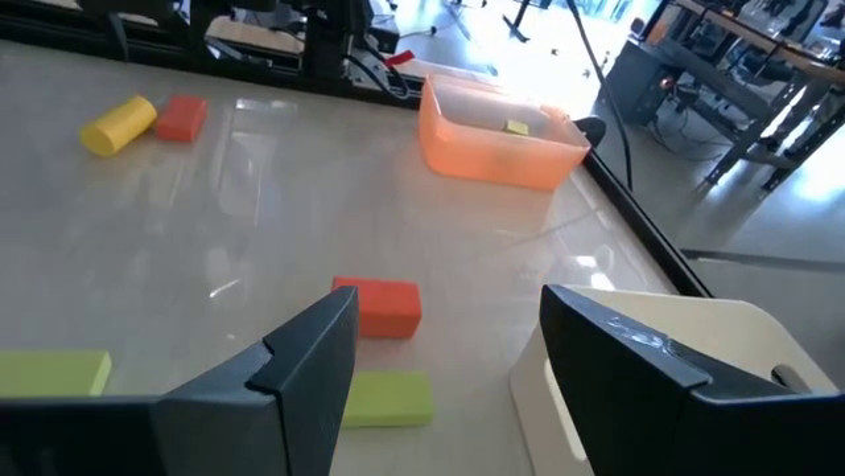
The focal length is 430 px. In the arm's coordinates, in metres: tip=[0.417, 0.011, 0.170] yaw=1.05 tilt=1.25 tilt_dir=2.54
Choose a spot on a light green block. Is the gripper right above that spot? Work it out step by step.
Light green block: at (388, 402)
Where the gripper would land: below the picture
Error right in the picture ≈ 0.009 m
Error up in the picture ≈ 0.058 m
Picture right, in the arm's axes = (cos(yaw), sin(yaw)) = (cos(1.05), sin(1.05)) = (0.498, 0.867)
Picture up, in the arm's axes = (-sin(yaw), cos(yaw)) = (-0.867, 0.498)
Move = error right · picture right + error up · picture up = 0.009 · (0.498, 0.867) + 0.058 · (-0.867, 0.498) = (-0.046, 0.037) m
New position = tip + move = (0.417, 0.011) + (-0.046, 0.037) = (0.371, 0.048) m
Distance to move = √((-0.046)² + 0.037²) = 0.059 m
Lined up (within 0.02 m)? 0.059 ≥ 0.02, so no
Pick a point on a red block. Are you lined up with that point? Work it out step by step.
Red block: at (388, 298)
Where the gripper would land: below the picture
Error right in the picture ≈ 0.001 m
Error up in the picture ≈ 0.123 m
Picture right, in the arm's axes = (cos(yaw), sin(yaw)) = (cos(1.05), sin(1.05)) = (0.498, 0.867)
Picture up, in the arm's axes = (-sin(yaw), cos(yaw)) = (-0.867, 0.498)
Move = error right · picture right + error up · picture up = 0.001 · (0.498, 0.867) + 0.123 · (-0.867, 0.498) = (-0.106, 0.062) m
New position = tip + move = (0.417, 0.011) + (-0.106, 0.062) = (0.311, 0.073) m
Distance to move = √((-0.106)² + 0.062²) = 0.123 m
Lined up (within 0.02 m)? 0.123 ≥ 0.02, so no
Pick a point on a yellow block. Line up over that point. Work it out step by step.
Yellow block: at (119, 126)
Where the gripper would land: below the picture
Error right in the picture ≈ -0.236 m
Error up in the picture ≈ 0.255 m
Picture right, in the arm's axes = (cos(yaw), sin(yaw)) = (cos(1.05), sin(1.05)) = (0.498, 0.867)
Picture up, in the arm's axes = (-sin(yaw), cos(yaw)) = (-0.867, 0.498)
Move = error right · picture right + error up · picture up = -0.236 · (0.498, 0.867) + 0.255 · (-0.867, 0.498) = (-0.339, -0.078) m
New position = tip + move = (0.417, 0.011) + (-0.339, -0.078) = (0.078, -0.067) m
Distance to move = √((-0.339)² + (-0.078)²) = 0.348 m
Lined up already (within 0.02 m)? 0.348 ≥ 0.02, so no
